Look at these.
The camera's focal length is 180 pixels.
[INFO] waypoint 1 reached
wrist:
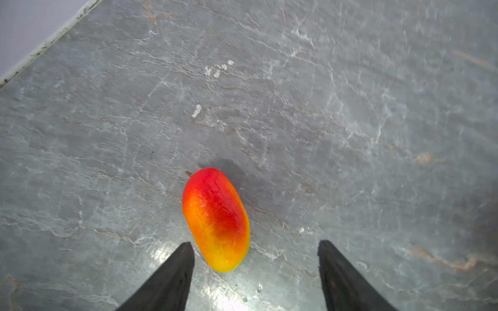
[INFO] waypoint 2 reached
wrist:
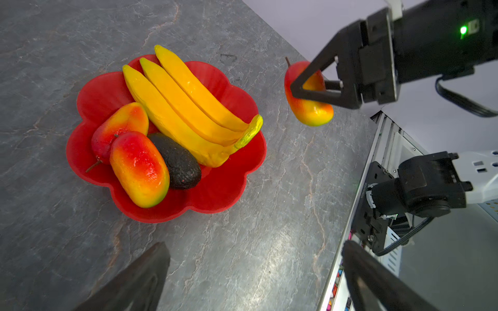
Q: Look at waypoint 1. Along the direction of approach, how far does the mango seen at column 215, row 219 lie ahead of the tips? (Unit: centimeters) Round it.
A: approximately 4 cm
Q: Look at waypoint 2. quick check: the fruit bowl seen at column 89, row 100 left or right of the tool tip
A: left
